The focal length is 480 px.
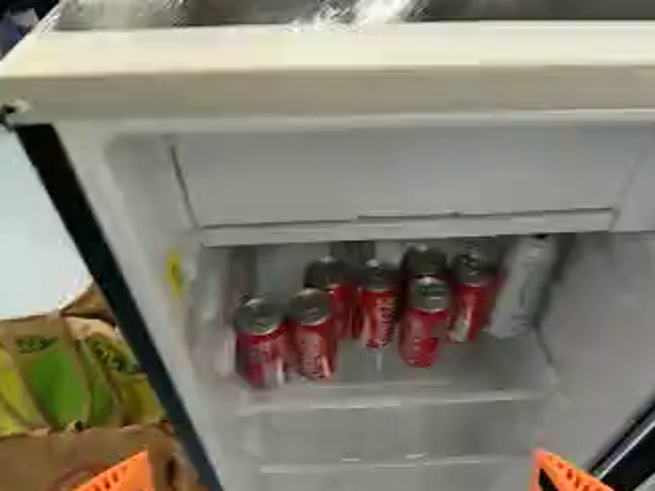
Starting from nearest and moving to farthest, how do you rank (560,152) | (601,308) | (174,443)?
1. (560,152)
2. (601,308)
3. (174,443)

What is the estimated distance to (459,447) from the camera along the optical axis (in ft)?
2.268

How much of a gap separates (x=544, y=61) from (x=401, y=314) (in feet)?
1.312

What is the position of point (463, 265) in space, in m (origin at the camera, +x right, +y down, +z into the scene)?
(0.162, 0.025, 0.578)

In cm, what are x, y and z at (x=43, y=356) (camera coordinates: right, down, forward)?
(-50.2, 19.6, 84.1)

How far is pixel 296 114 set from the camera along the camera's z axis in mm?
239

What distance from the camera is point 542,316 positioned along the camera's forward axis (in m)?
0.616

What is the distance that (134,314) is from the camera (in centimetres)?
31.9

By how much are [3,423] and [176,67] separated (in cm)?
95.4

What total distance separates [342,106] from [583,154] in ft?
0.710

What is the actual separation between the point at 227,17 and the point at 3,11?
351.5 cm

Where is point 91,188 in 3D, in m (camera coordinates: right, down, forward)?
(-0.120, -0.027, 0.262)

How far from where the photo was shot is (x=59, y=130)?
0.791 feet

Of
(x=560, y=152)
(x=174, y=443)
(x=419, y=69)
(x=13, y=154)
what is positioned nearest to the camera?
(x=419, y=69)

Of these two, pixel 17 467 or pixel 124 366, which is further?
pixel 124 366

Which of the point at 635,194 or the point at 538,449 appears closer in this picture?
the point at 635,194

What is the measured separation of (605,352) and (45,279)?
1.350m

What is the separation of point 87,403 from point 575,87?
921 mm

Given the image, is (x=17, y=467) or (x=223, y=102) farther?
(x=17, y=467)

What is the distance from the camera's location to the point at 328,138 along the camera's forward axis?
34.4 centimetres

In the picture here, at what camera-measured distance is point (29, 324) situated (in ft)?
2.652

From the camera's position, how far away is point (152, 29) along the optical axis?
0.854 ft

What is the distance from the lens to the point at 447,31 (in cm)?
25.3
